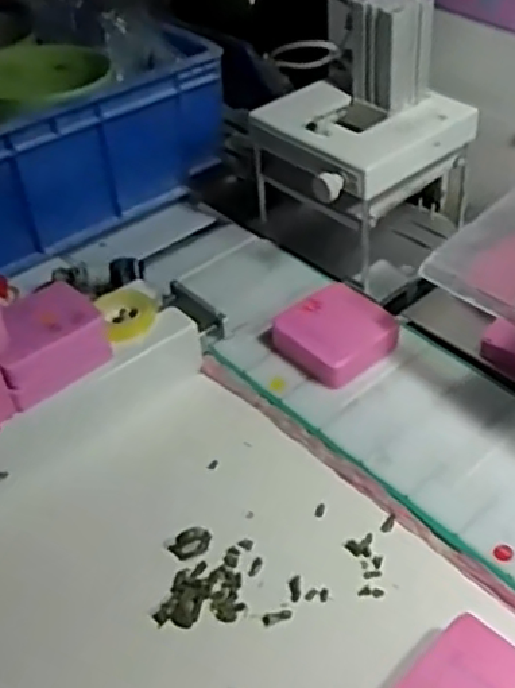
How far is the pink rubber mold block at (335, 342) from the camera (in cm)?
56.3
